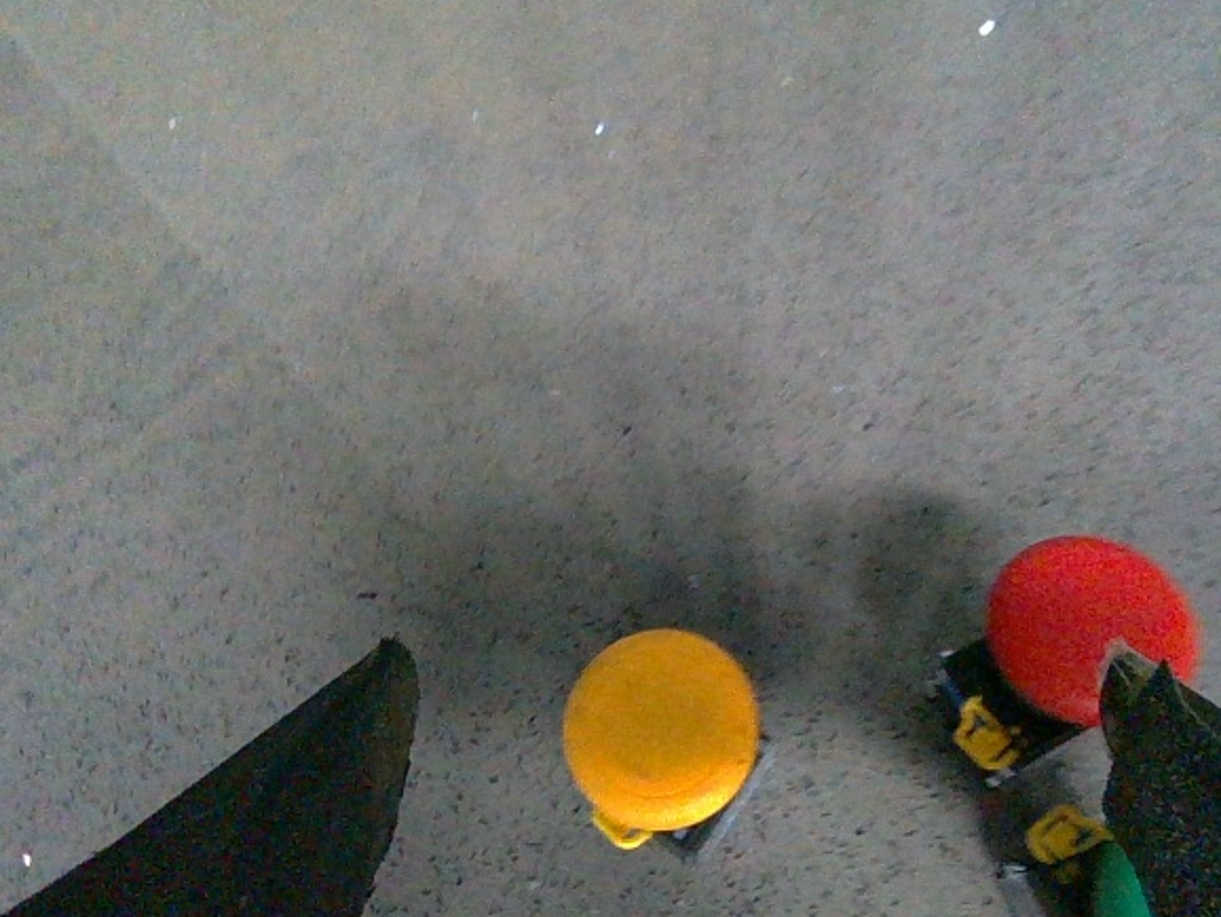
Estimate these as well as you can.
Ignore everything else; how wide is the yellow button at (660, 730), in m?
0.036 m
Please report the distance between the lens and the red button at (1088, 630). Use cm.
16.5 cm
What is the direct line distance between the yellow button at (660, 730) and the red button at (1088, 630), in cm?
8.7 cm
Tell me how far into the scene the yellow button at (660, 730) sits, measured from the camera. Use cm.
15.2 cm
